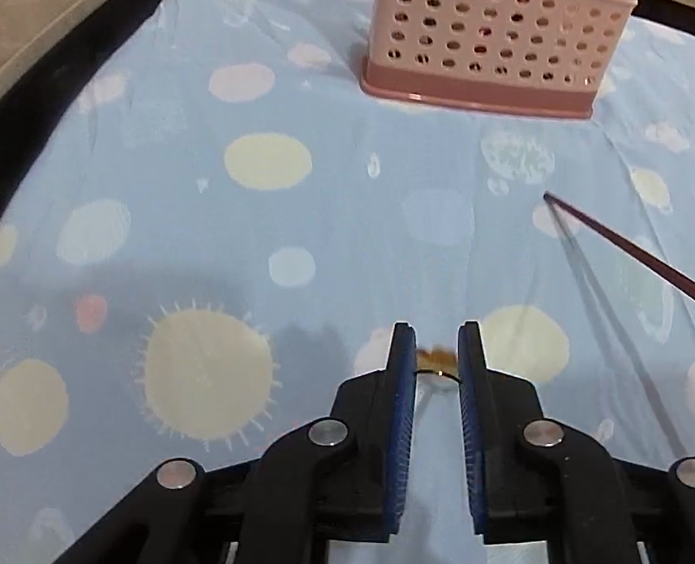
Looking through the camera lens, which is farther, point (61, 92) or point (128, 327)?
point (61, 92)

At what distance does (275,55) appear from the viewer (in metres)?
0.36

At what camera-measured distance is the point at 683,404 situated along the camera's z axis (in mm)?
206

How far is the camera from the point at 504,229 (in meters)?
0.27

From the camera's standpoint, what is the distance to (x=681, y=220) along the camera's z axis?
0.923ft

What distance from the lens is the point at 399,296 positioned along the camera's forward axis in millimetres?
243

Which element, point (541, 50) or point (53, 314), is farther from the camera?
point (541, 50)

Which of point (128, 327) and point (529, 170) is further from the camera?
point (529, 170)

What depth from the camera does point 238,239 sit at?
25.8 centimetres

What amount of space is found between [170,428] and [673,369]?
0.801 ft

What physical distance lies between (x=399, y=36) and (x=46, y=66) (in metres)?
0.30

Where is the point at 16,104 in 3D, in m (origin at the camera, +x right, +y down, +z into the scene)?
(-0.280, -0.128, 0.326)

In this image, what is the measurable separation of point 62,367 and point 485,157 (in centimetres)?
27.4

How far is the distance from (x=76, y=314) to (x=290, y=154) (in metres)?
0.16

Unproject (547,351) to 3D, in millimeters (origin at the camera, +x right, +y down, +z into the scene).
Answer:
(95, 36, 226)

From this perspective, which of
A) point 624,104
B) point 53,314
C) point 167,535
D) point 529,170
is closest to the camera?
point 167,535

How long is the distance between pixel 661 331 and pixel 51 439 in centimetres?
30.8

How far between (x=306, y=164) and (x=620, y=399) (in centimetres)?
21.8

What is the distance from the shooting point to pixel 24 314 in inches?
8.77

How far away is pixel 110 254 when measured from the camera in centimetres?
24.7

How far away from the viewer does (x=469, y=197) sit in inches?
11.16

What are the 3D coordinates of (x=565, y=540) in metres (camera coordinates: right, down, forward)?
(0.027, 0.037, 0.057)

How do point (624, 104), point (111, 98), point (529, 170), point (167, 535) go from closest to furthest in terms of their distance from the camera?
point (167, 535) < point (529, 170) < point (111, 98) < point (624, 104)
